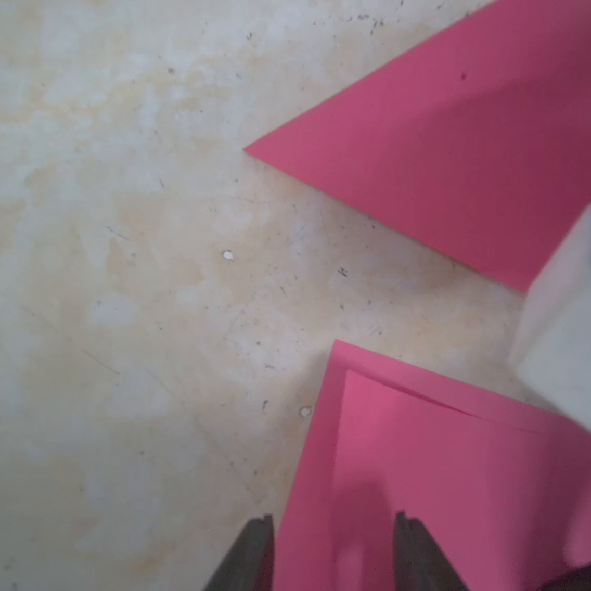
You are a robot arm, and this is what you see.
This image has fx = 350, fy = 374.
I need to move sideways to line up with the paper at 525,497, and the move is 0.071 metres to the right.
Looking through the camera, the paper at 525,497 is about 0.120 metres away.
